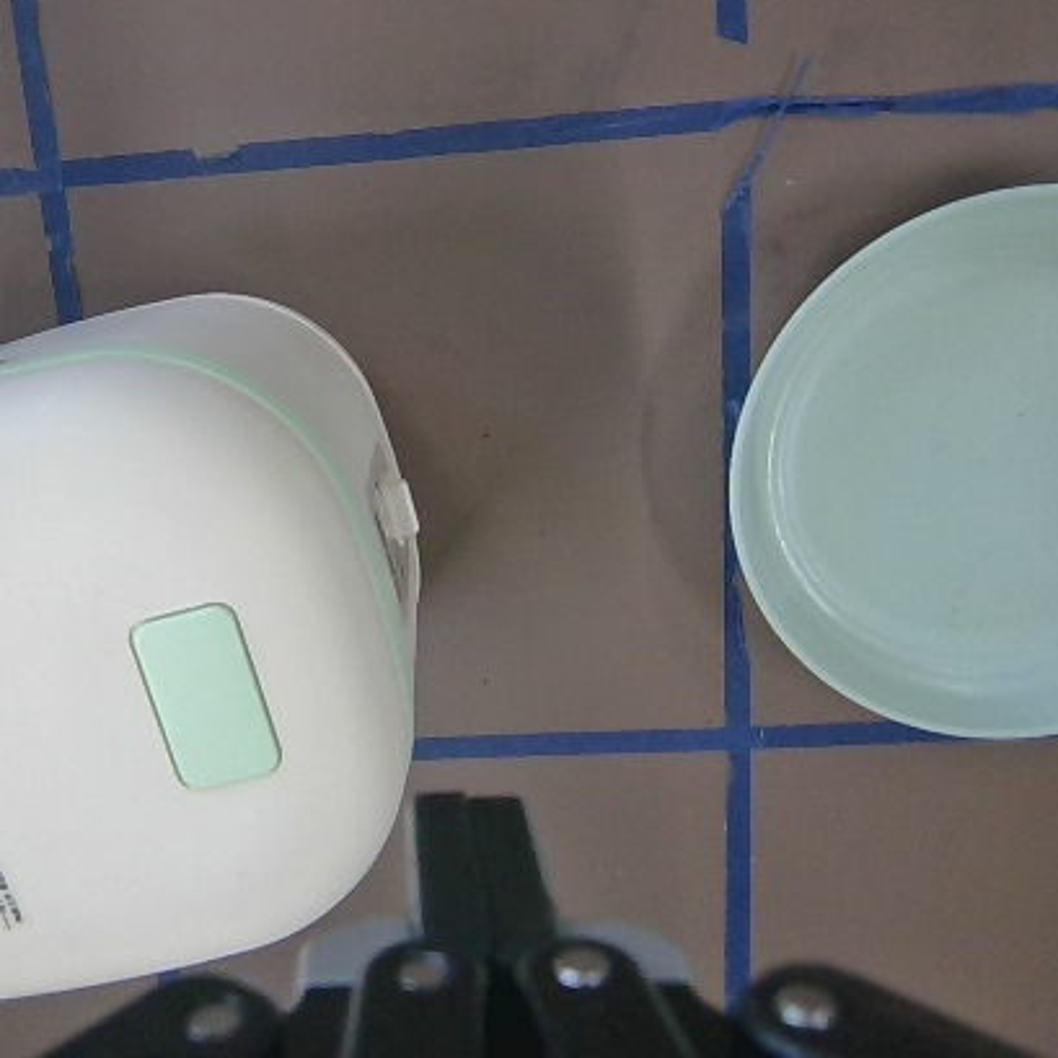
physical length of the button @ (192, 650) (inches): 1.7
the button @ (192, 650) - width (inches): 1.0
